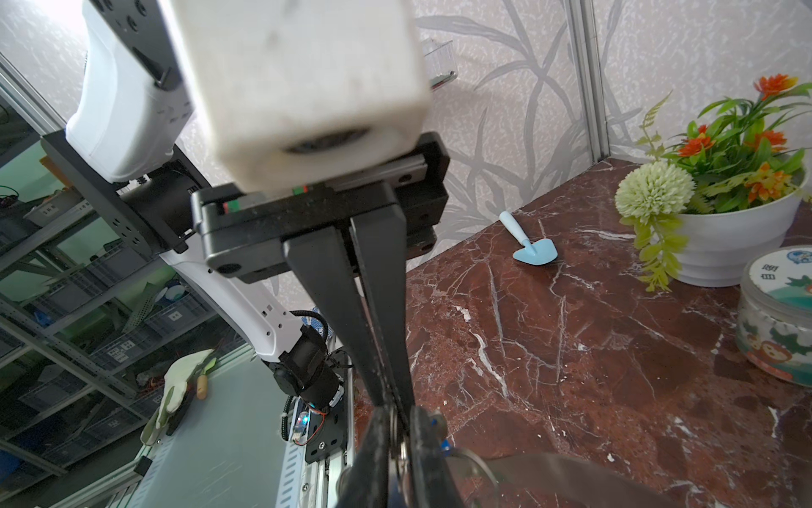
<question>How far to the left or right of where the gripper is pointing is the flower pot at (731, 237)?</question>
<answer>13.9 inches right</answer>
<question>Given the gripper's current pointing direction, how far ahead of the fingertips is the flower pot?</question>
<answer>8.2 inches</answer>
